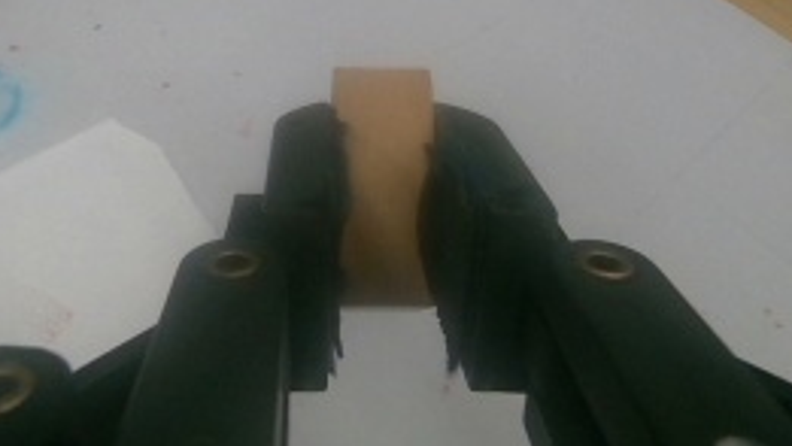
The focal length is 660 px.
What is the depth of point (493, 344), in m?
0.08
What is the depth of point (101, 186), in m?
0.26
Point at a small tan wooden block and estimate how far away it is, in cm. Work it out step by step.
Pixel: (383, 104)
Edges: (383, 71), (383, 304)
Size in pixels = 304 - 71 = 233 px
True size ~ 3.6 cm
Depth = focal length * true size / size in pixels = 660 * 3.6 / 233 = 10.2 cm
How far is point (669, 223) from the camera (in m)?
0.29
